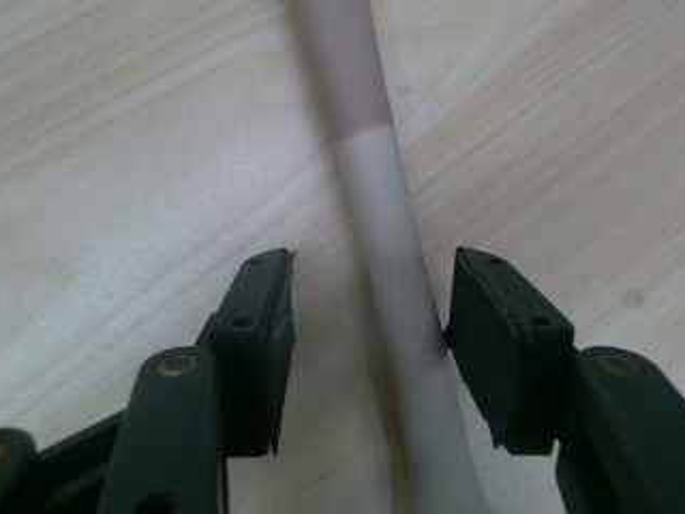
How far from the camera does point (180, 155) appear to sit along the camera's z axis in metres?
0.112

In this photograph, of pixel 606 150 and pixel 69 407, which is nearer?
pixel 69 407

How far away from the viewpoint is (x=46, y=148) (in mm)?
107

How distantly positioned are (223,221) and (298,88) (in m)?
0.039

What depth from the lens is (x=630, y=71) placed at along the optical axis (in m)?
0.135

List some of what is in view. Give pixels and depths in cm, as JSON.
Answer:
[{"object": "pale shaft", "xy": [369, 161], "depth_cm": 10.1}]

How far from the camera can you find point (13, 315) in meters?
0.104

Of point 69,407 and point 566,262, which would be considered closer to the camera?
point 69,407

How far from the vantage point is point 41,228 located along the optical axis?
0.106 meters

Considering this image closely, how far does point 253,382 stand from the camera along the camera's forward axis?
7.0 centimetres

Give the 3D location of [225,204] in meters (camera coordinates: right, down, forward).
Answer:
(-0.029, -0.013, 0.114)

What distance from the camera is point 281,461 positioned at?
0.367ft

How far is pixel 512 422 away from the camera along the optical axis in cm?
7.4

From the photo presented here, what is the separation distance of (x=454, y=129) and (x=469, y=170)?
0.038 feet

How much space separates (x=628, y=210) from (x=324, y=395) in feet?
0.323

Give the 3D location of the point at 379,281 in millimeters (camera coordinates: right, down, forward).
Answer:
(8, 6, 105)

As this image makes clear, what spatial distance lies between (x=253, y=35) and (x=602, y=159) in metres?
0.101
